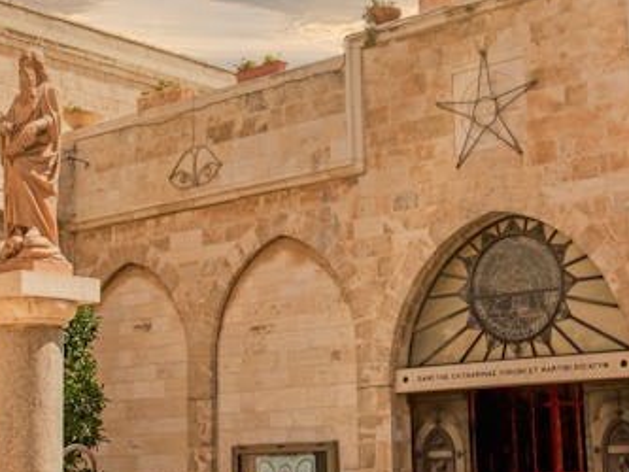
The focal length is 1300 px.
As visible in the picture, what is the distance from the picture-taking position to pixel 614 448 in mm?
12054

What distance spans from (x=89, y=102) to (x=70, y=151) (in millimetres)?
4761

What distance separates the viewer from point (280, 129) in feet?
48.0

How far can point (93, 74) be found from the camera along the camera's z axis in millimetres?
21781

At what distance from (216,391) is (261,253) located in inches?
64.6

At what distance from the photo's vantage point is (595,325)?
12057 mm

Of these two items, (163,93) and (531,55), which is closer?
(531,55)

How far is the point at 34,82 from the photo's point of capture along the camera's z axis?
29.7 feet

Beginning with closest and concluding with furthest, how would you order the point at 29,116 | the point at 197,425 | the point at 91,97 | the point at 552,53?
the point at 29,116, the point at 552,53, the point at 197,425, the point at 91,97

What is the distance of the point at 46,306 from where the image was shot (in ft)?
26.6

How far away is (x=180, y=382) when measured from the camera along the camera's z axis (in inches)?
600

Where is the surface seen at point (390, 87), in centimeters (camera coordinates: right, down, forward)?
(80, -157, 1373)

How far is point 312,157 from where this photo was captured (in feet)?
46.7

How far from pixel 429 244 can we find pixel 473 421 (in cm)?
183

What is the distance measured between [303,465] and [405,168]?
10.7 feet

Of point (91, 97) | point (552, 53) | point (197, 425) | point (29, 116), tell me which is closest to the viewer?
point (29, 116)

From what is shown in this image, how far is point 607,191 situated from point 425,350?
2611mm

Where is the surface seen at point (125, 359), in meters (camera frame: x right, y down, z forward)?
(-2.28, 1.49, 15.92)

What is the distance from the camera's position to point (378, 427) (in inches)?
519

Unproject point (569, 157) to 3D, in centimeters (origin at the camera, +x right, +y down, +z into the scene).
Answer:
(240, -74, 1218)

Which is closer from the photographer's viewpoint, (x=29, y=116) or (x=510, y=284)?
(x=29, y=116)

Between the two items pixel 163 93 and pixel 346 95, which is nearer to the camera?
pixel 346 95

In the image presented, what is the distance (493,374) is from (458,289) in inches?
40.9
